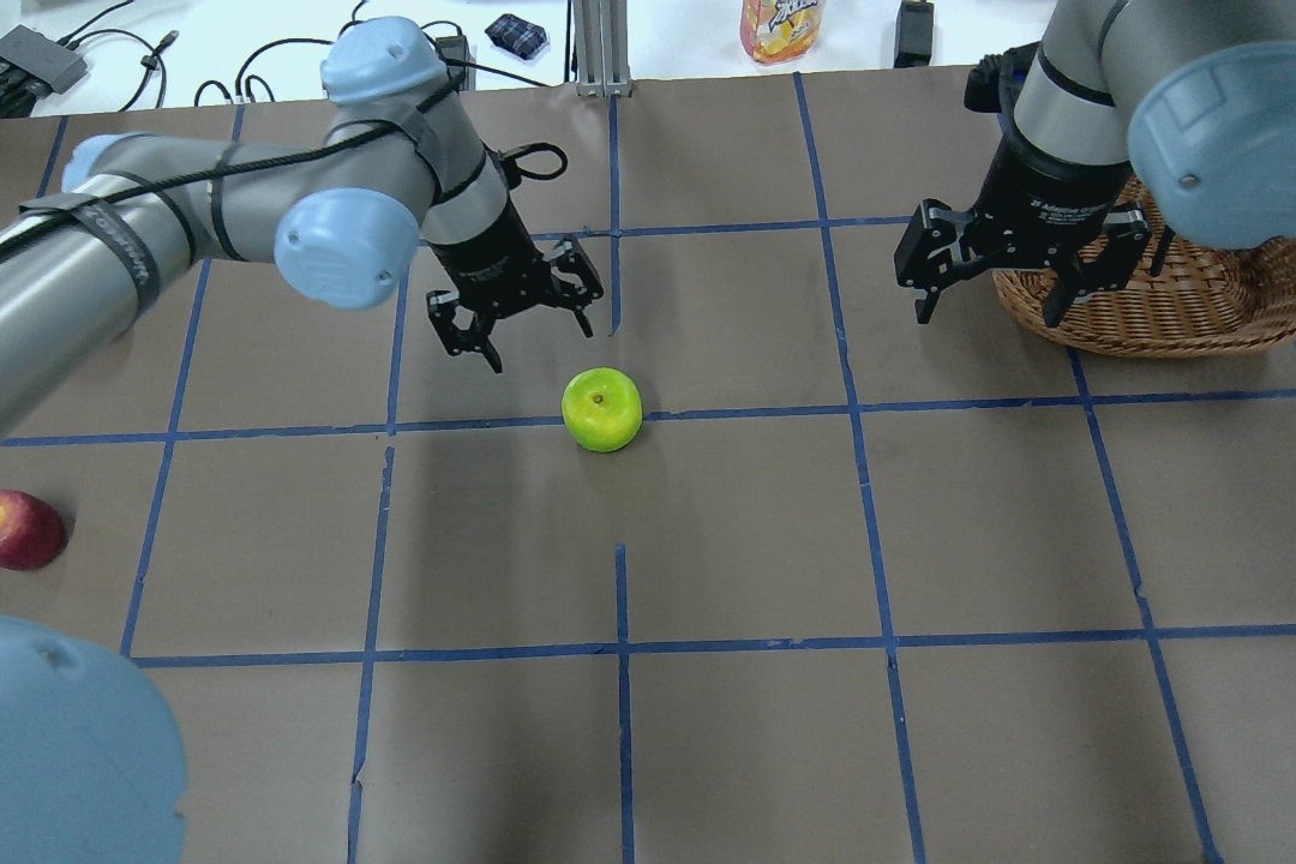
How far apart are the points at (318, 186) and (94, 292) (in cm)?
13.4
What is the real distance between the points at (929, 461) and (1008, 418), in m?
0.10
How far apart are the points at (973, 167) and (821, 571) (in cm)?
53.6
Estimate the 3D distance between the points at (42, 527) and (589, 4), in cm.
79.7
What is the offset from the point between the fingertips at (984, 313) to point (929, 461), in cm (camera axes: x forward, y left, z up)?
21.8, -4.4, -11.8
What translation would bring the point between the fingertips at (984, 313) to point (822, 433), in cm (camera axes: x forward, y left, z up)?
23.8, 5.8, -9.0
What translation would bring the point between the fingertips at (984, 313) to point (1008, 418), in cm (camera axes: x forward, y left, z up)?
23.4, -13.2, -7.4
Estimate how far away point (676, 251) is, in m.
0.97
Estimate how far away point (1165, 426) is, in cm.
84.5
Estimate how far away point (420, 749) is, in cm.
76.0
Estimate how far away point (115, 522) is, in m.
0.87
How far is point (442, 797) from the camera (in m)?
0.74
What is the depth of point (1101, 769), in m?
0.72
